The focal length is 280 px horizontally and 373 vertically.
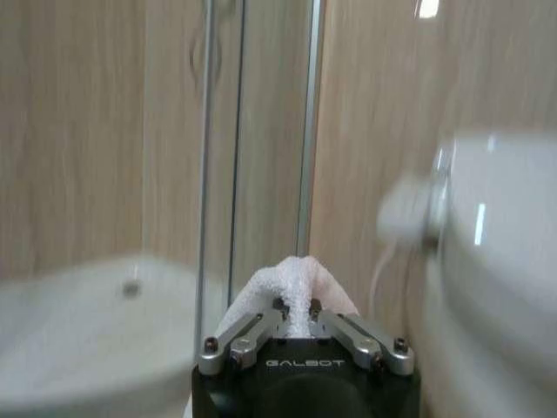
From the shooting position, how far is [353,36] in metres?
0.887

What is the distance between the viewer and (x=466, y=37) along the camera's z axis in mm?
753

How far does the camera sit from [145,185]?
1.294 m

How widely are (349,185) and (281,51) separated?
0.422 m

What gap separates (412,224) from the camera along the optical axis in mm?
389

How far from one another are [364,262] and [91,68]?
1172 mm

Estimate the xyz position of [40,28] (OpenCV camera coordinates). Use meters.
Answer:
(-0.826, -0.472, 0.963)

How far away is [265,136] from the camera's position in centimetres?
101.2

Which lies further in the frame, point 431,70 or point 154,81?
point 154,81

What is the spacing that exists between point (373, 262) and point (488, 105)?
0.435m

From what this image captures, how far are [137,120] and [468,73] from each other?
4.209 ft

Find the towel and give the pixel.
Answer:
[293, 278]

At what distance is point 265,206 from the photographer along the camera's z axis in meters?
0.991

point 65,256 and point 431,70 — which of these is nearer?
point 431,70

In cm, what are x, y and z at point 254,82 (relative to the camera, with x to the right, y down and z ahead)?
(-9.9, -35.6, 102.9)

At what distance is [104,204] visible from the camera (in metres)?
1.195

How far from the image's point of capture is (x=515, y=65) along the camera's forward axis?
708 millimetres

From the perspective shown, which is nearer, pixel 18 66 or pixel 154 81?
pixel 18 66
